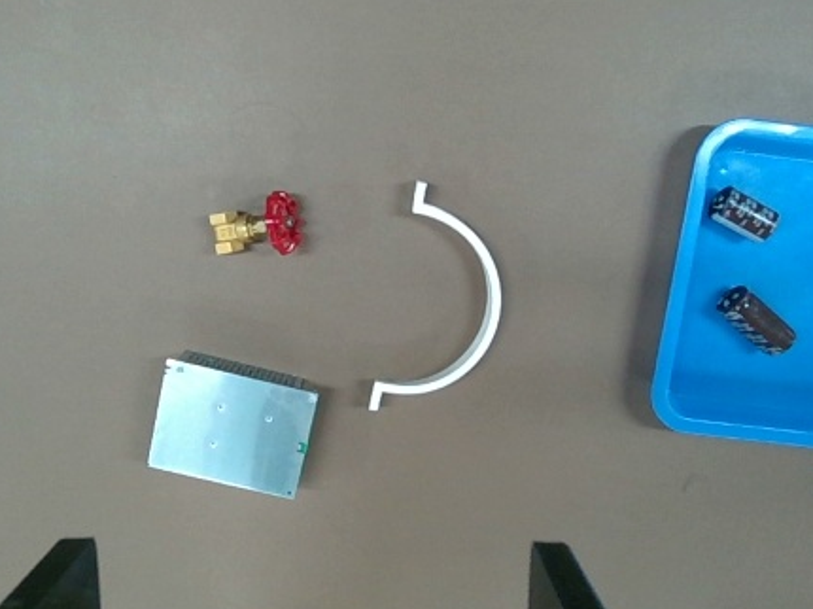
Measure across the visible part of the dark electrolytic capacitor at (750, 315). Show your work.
Physical span ≈ 6.8 cm
Edge pixels: (725, 293), (787, 349)
Apparent span = √((787 − 725)² + (349 − 293)²) = 84 px
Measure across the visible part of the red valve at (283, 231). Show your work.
Physical span ≈ 5.0 cm
Edge pixels: (283, 191), (283, 254)
Apparent span = 254 − 191 = 63 px
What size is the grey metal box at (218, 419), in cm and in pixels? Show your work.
Physical span ≈ 12.9 cm
Edge pixels: (160, 406), (309, 440)
Apparent span = √((309 − 160)² + (440 − 406)²) = 153 px
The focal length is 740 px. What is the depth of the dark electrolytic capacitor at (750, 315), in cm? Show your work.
Distance from the camera = focal length × physical span / apparent span = 740 × 6.8 / 84 = 59.9 cm
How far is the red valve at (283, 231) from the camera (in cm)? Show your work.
Distance from the camera = focal length × physical span / apparent span = 740 × 5.0 / 63 = 58.7 cm
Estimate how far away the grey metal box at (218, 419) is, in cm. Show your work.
Distance from the camera = focal length × physical span / apparent span = 740 × 12.9 / 153 = 62.4 cm
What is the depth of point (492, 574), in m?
0.68
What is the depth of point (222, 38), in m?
0.60
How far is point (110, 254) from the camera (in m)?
0.63
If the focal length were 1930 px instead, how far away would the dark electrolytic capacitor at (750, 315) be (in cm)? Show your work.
Distance from the camera = focal length × physical span / apparent span = 1930 × 6.8 / 84 = 156.2 cm
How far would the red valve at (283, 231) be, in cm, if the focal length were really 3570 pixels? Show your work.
Distance from the camera = focal length × physical span / apparent span = 3570 × 5.0 / 63 = 283.3 cm
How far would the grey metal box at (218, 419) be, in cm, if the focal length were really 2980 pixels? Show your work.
Distance from the camera = focal length × physical span / apparent span = 2980 × 12.9 / 153 = 251.3 cm
